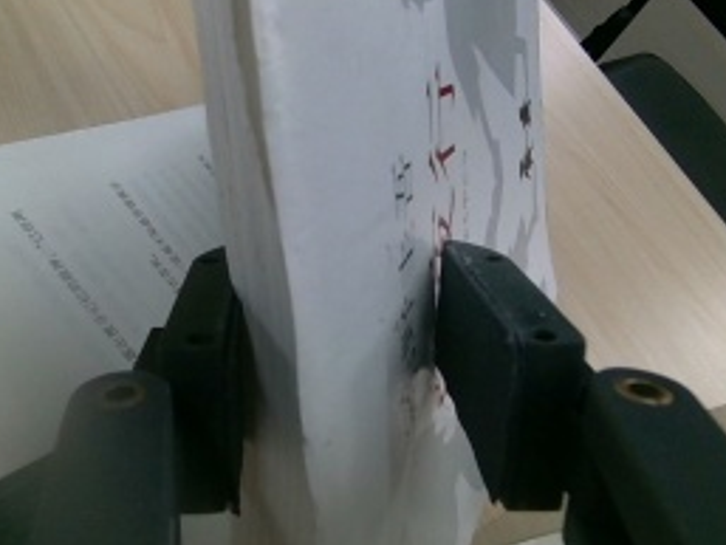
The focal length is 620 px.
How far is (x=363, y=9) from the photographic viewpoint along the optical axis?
7.6cm

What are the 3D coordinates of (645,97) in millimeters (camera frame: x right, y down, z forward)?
(465, -292, 1067)

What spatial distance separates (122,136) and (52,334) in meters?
0.068

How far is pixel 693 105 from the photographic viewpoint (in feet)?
3.684

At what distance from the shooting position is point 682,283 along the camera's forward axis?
387 millimetres

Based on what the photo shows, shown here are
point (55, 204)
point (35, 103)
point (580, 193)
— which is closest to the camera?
point (55, 204)

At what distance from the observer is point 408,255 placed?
93mm

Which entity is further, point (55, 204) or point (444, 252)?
point (55, 204)

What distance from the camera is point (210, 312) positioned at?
79 mm

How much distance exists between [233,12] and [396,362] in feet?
0.175

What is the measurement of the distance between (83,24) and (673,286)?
0.347m

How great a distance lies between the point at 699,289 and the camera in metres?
0.395

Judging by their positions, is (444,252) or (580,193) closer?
(444,252)

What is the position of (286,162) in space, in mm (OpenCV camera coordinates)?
(-9, -13, 69)

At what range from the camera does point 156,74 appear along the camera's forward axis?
25.4 centimetres

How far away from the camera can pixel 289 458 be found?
0.082 meters

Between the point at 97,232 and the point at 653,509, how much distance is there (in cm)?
12.1

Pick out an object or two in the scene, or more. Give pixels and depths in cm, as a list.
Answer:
- printed pages [7,272]: 11.1 cm
- raised cover [360,201]: 8.0 cm
